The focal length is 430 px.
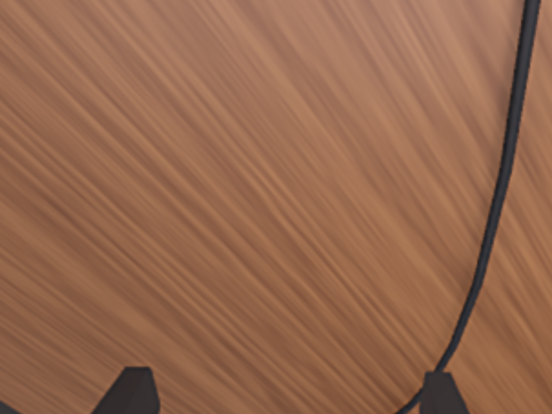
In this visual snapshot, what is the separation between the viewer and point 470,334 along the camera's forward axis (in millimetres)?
255

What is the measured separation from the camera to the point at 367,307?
0.877ft

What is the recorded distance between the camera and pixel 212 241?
27.2cm

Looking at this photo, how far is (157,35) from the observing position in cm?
19.7

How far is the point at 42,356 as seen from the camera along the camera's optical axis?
0.444 metres

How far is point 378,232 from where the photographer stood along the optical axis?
228 millimetres

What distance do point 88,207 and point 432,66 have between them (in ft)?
0.734

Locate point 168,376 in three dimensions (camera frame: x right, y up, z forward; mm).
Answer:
(-94, -151, 400)

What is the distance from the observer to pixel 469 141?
181 millimetres

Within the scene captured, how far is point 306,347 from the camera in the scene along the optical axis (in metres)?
0.312

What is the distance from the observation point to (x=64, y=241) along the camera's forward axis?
1.036 ft

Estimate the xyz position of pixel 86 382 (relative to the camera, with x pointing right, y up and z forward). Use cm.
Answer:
(-18.6, -17.4, 45.5)

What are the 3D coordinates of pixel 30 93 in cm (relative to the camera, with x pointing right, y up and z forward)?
(-12.9, 6.0, 24.1)
